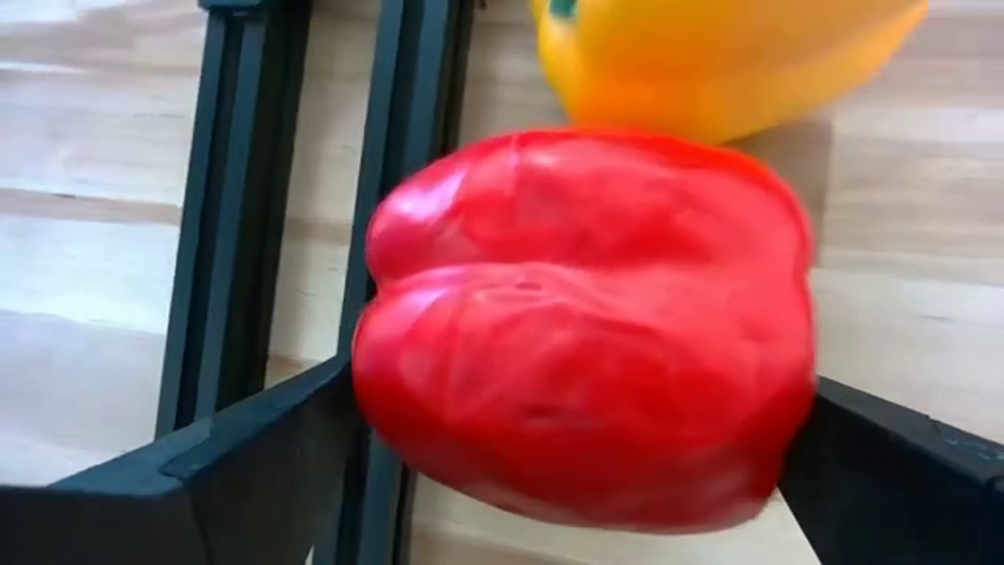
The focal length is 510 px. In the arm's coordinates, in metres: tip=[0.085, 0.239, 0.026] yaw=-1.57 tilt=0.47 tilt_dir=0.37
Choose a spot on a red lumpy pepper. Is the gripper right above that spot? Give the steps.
Red lumpy pepper: at (581, 316)
Going straight down, the gripper lands at: (553, 376)
Gap right in the image: about 0.008 m
Gap up in the image: about 0.011 m
Image right, in the arm's axes = (cos(yaw), sin(yaw)) = (cos(-1.57), sin(-1.57)) = (0.001, -1.000)
Image up, in the arm's axes = (-sin(yaw), cos(yaw)) = (1.000, 0.001)
Move = gap right * image right + gap up * image up = 0.008 * (0.001, -1.000) + 0.011 * (1.000, 0.001) = (0.011, -0.008) m
New position = tip + move = (0.085, 0.239) + (0.011, -0.008) = (0.096, 0.231) m
Length of the move = sqrt(0.011^2 + (-0.008)^2) = 0.014 m
Lined up (within 0.02 m)? 0.014 < 0.02, so yes
